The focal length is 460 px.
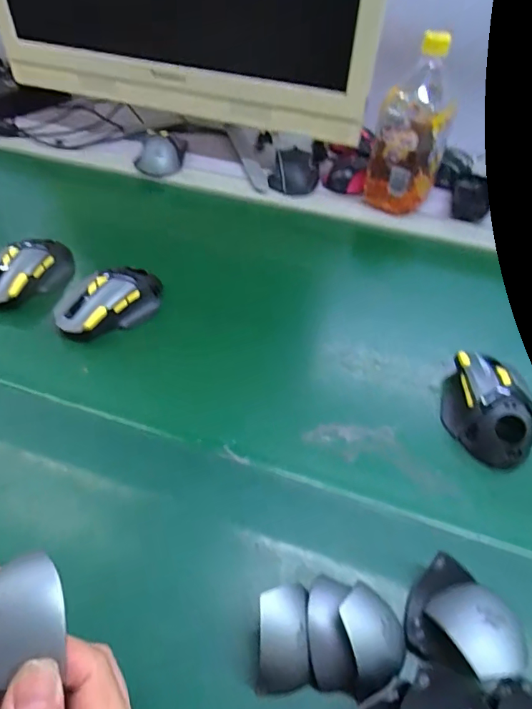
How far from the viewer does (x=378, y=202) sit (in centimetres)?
64.7

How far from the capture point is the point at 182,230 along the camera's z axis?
2.265 feet

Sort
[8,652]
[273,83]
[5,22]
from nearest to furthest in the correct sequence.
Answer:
1. [8,652]
2. [273,83]
3. [5,22]

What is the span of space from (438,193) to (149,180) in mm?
436

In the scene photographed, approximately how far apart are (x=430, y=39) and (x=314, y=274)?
32.0 cm

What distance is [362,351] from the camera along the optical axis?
2.485 feet

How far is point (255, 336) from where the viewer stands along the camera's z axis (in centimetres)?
77.9

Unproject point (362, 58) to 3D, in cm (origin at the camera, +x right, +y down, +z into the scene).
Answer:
(12.0, -36.8, 57.3)

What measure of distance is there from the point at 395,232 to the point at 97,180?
1.487 feet

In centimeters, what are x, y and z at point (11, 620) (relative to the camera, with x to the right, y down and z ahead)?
(-10.9, 11.4, 19.7)

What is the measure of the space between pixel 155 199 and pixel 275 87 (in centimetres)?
23.0

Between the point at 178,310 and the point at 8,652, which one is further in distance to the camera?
the point at 178,310

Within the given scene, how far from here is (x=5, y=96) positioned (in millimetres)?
797

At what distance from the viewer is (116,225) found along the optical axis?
2.277ft

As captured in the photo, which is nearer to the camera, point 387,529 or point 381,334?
point 387,529

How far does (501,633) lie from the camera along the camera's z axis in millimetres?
274

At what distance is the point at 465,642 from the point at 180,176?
2.150 ft

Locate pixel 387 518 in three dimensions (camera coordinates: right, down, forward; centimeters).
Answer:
(9.2, 12.4, 34.9)

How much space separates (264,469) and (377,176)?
45.3cm

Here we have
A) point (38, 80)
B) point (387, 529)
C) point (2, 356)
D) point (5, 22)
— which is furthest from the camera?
point (5, 22)

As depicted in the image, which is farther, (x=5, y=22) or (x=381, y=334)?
(x=5, y=22)

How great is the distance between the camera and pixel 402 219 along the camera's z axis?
0.632 m

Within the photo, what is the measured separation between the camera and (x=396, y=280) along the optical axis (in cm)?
67.6
